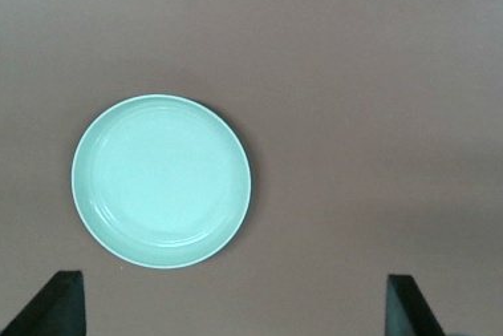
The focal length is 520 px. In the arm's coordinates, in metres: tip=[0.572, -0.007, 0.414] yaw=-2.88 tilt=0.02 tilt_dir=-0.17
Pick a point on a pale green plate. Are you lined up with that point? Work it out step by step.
Pale green plate: pixel (162, 179)
Going straight down, the gripper lands at: (268, 112)
Error right in the picture ≈ -0.122 m
Error up in the picture ≈ -0.076 m
Picture right, in the arm's axes = (cos(yaw), sin(yaw)) = (cos(-2.88), sin(-2.88)) = (-0.966, -0.259)
Picture up, in the arm's axes = (-sin(yaw), cos(yaw)) = (0.259, -0.966)
Move = error right × picture right + error up × picture up = -0.122 × (-0.966, -0.259) + (-0.076) × (0.259, -0.966) = (0.098, 0.105) m
New position = tip + move = (0.572, -0.007) + (0.098, 0.105) = (0.670, 0.098) m
Length of the move = √(0.098² + 0.105²) = 0.144 m
Lined up (within 0.02 m)? 0.144 ≥ 0.02, so no
